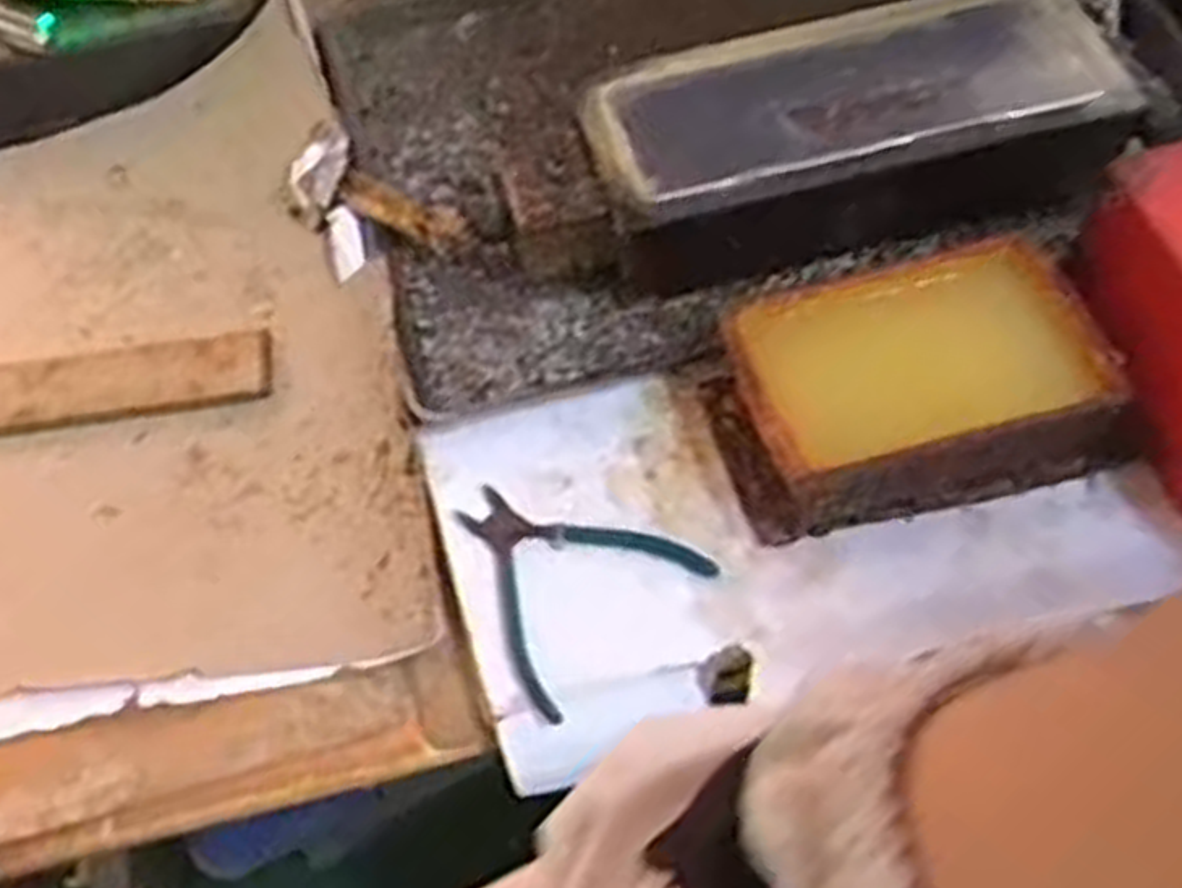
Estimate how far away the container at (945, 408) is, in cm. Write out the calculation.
Edge pixels: (717, 439), (1108, 340)
Actual size: about 23.4 cm
Size in pixels = sqrt((1108 - 717)^2 + (439 - 340)^2) = 403 px
Focal length: about 1270 px
Distance from the camera = focal length * actual size / size in pixels = 1270 * 23.4 / 403 = 73.7 cm
